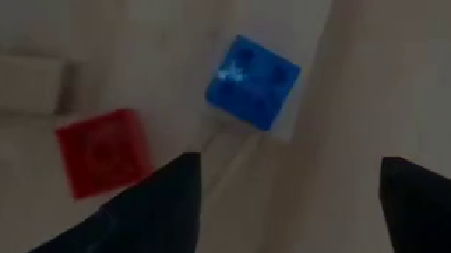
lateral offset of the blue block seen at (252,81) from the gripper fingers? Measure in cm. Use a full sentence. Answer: In the left-right direction, the blue block seen at (252,81) is displaced from the claw by 1.1 cm to the left.
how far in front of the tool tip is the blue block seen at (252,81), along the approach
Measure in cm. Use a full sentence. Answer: Counting only the direction the gripper points, the blue block seen at (252,81) is ahead of the jaw tips by 8.8 cm.
